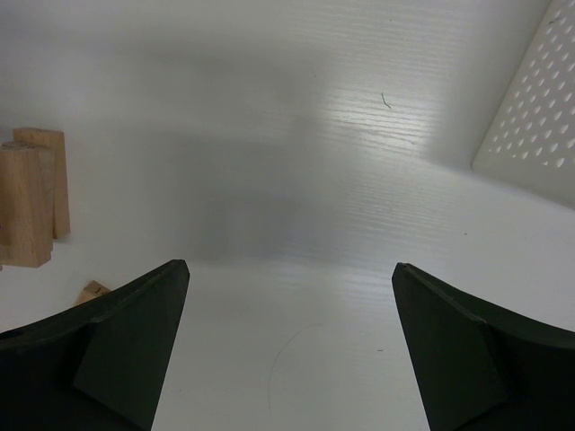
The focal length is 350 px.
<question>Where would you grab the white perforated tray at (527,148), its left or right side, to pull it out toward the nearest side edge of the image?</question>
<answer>Right.</answer>
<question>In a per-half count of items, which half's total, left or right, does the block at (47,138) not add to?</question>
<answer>Right.</answer>
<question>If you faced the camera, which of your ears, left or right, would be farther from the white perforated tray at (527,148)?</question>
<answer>Right.</answer>
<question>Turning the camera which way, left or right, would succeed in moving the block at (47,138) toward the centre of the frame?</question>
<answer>Left.</answer>
